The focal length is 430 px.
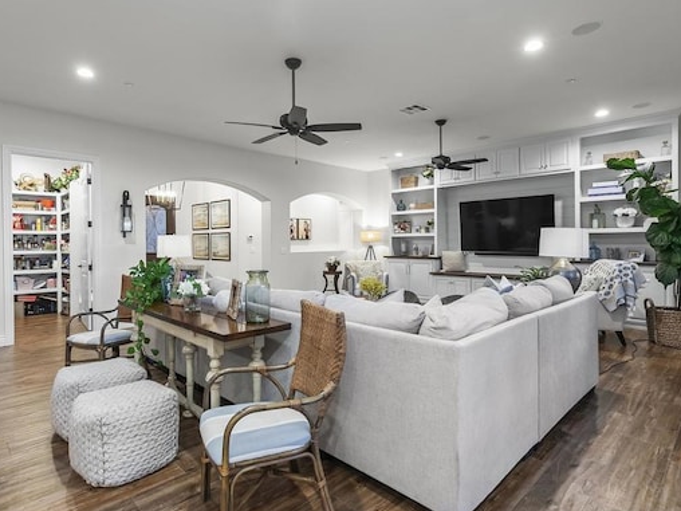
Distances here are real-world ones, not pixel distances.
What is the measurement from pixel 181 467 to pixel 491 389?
165cm

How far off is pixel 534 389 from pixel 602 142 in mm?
5246

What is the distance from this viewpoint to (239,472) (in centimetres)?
161

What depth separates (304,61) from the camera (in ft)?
12.2

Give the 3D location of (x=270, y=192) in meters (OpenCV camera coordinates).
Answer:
(-1.23, -1.10, 7.39)

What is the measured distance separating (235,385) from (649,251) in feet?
18.9

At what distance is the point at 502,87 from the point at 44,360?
5.45m

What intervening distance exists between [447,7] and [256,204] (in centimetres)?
557

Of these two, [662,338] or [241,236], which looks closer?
[662,338]

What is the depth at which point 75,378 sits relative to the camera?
245 cm

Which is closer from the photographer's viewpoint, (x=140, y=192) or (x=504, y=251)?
(x=140, y=192)

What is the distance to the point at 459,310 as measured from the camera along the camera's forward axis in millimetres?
2027

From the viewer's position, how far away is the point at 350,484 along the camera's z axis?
213 centimetres

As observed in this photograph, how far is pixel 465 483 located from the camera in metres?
1.78

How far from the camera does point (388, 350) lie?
6.49 ft

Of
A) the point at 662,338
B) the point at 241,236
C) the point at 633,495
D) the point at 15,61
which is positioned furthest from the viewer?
the point at 241,236

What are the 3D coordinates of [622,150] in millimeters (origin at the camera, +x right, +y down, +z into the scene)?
(3886, -1445, 6043)

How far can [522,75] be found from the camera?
4159 mm

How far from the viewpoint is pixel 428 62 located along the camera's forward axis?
3.82 m

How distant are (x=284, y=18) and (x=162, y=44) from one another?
1.10 m

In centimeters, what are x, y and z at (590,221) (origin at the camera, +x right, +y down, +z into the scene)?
(357, -48, 626)

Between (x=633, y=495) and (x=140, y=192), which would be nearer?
(x=633, y=495)

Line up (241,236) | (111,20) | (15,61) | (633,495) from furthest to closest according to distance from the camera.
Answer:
(241,236)
(15,61)
(111,20)
(633,495)
